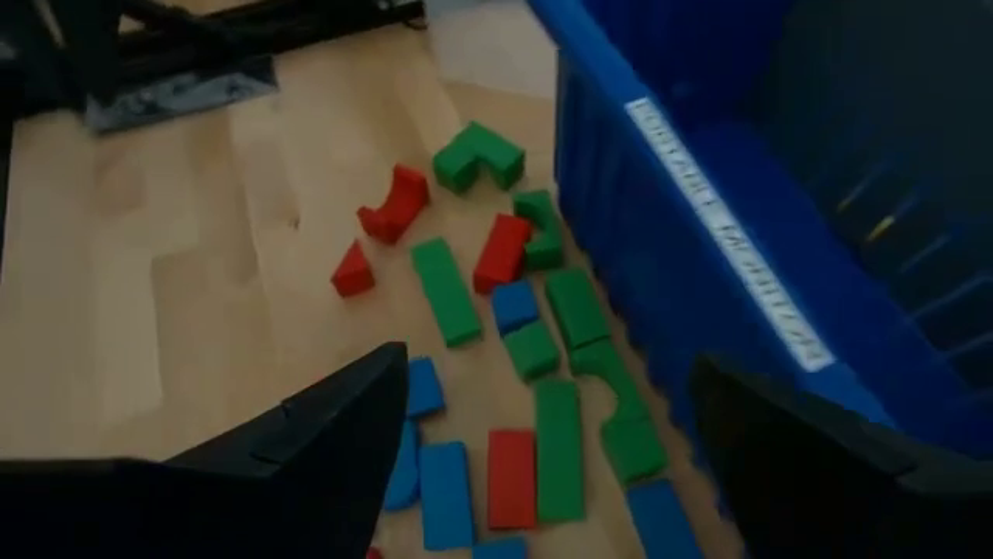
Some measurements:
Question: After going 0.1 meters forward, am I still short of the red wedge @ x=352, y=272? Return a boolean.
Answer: true

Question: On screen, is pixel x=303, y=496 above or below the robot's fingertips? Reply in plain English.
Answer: Pixel x=303, y=496 appears below the robot's fingertips in the picture.

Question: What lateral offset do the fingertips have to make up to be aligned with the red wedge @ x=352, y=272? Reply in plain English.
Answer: The lateral move that lines the hand up with the red wedge @ x=352, y=272 is 12.5 centimeters left.

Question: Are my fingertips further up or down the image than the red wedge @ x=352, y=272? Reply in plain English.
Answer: In the image, the fingertips appear further down.

